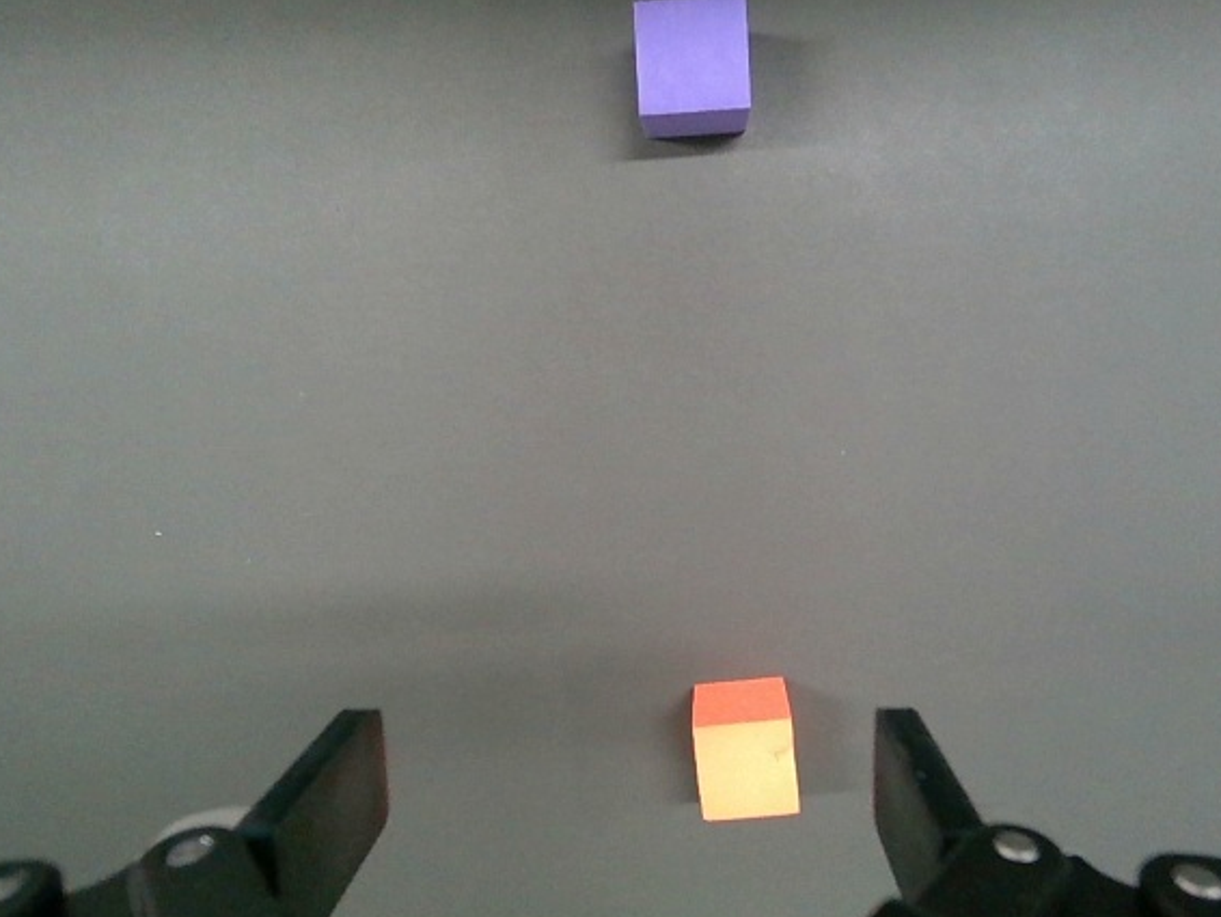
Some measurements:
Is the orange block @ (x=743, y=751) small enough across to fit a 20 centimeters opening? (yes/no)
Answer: Yes
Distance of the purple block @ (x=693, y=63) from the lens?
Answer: ~46.1 centimeters
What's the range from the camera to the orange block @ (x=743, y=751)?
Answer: ~51.6 centimeters
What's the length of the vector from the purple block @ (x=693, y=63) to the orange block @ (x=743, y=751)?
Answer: ~40.7 centimeters
